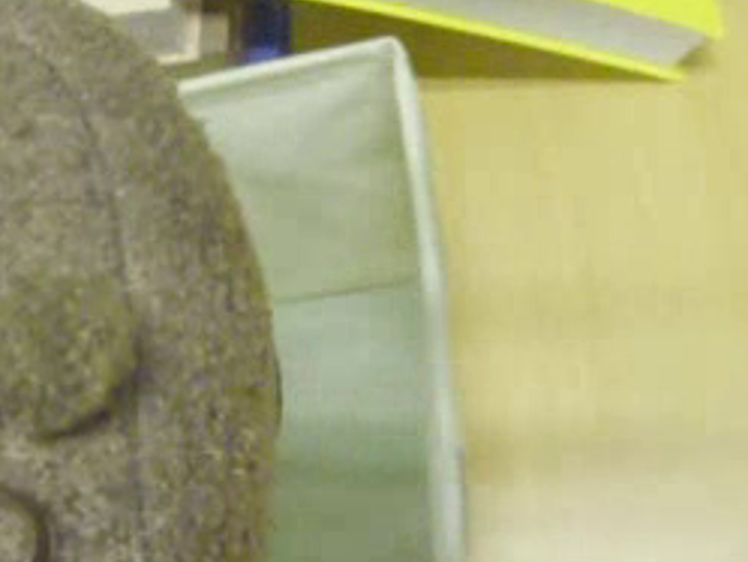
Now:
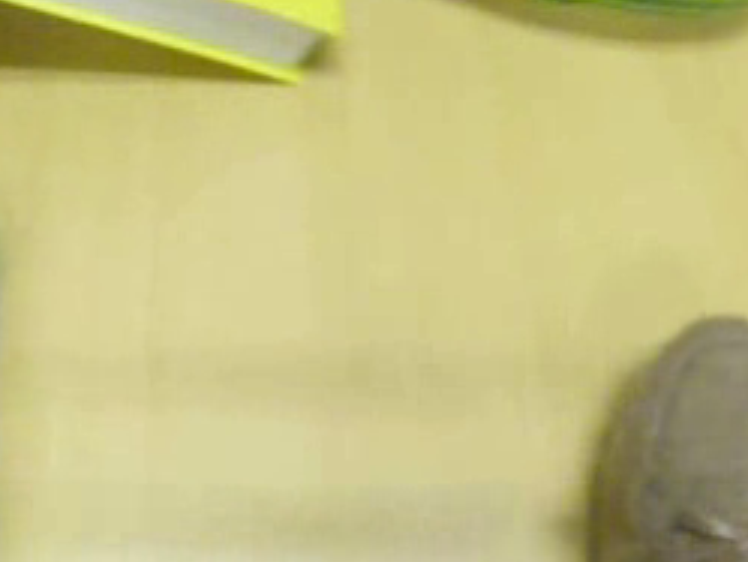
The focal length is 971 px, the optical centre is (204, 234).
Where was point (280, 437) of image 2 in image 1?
[729, 422]
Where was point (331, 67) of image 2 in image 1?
[707, 65]
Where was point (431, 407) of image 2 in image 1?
out of view
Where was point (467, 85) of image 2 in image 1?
out of view
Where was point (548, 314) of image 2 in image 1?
out of view
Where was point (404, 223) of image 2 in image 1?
out of view
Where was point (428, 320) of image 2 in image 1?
out of view
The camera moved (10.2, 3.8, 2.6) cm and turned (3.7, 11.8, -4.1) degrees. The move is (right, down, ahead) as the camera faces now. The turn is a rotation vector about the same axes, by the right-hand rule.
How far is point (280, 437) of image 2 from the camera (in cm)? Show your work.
Same point in image 1: (729, 422)
Lens distortion: too large to triangulate
Depth by eye ≈ 34.3 cm
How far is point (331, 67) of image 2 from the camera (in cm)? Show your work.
Same point in image 1: (707, 65)
Lens distortion: too large to triangulate
Depth by eye ≈ 45.5 cm
